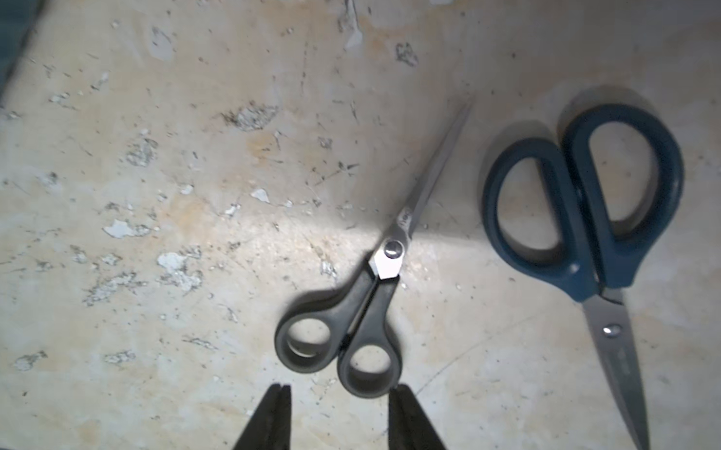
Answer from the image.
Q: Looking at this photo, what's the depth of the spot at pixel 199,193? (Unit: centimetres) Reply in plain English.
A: The depth of the spot at pixel 199,193 is 14.1 cm.
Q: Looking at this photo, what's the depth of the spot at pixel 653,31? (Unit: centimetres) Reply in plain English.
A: The depth of the spot at pixel 653,31 is 12.1 cm.
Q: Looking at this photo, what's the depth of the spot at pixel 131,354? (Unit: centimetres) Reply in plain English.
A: The depth of the spot at pixel 131,354 is 17.1 cm.
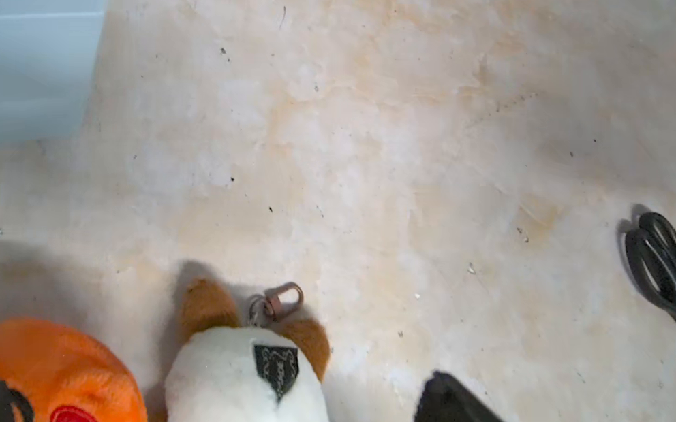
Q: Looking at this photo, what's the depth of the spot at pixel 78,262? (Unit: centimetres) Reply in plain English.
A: The depth of the spot at pixel 78,262 is 18.6 cm.
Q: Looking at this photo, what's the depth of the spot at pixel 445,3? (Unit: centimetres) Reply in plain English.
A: The depth of the spot at pixel 445,3 is 36.0 cm.
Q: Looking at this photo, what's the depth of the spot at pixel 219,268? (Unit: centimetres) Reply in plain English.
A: The depth of the spot at pixel 219,268 is 22.4 cm.
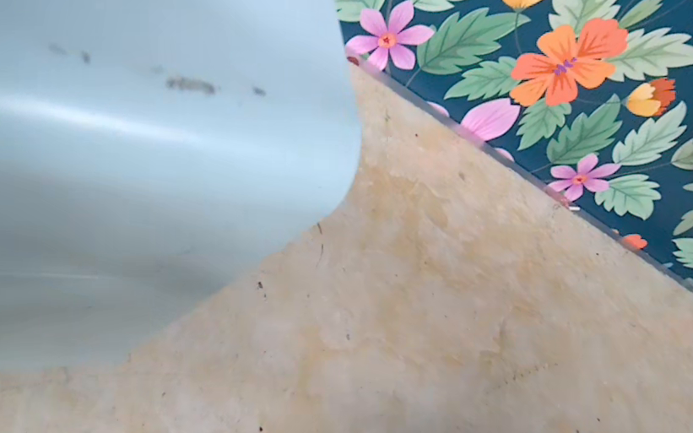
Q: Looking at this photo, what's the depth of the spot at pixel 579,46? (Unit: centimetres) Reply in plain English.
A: The depth of the spot at pixel 579,46 is 47.7 cm.
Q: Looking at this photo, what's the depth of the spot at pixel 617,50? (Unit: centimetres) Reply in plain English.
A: The depth of the spot at pixel 617,50 is 48.0 cm.
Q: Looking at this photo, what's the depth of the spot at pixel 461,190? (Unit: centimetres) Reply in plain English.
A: The depth of the spot at pixel 461,190 is 46.3 cm.
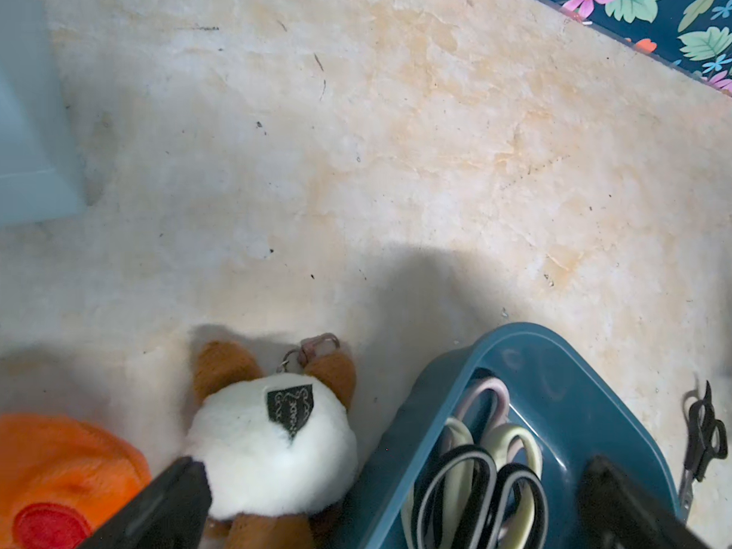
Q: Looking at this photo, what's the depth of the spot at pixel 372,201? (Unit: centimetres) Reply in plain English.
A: The depth of the spot at pixel 372,201 is 25.3 cm.
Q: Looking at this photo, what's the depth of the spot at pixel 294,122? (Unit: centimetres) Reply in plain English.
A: The depth of the spot at pixel 294,122 is 24.4 cm.
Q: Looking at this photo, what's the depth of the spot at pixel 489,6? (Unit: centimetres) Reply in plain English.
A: The depth of the spot at pixel 489,6 is 34.0 cm.
